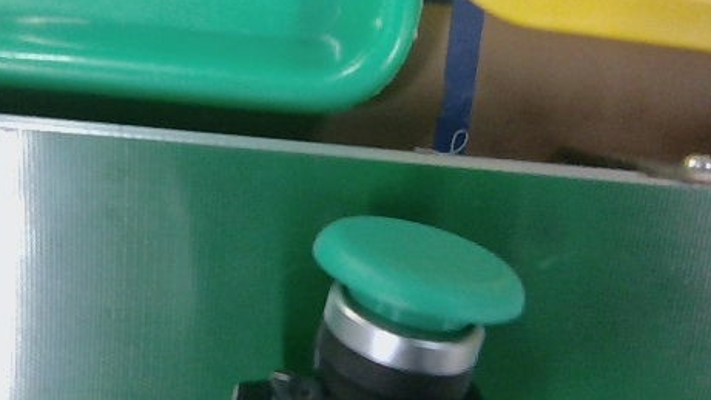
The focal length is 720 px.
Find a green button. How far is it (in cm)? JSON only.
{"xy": [424, 278], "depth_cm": 12.9}
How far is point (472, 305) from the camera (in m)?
0.127
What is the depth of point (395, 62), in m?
0.198
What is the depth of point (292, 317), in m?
0.160
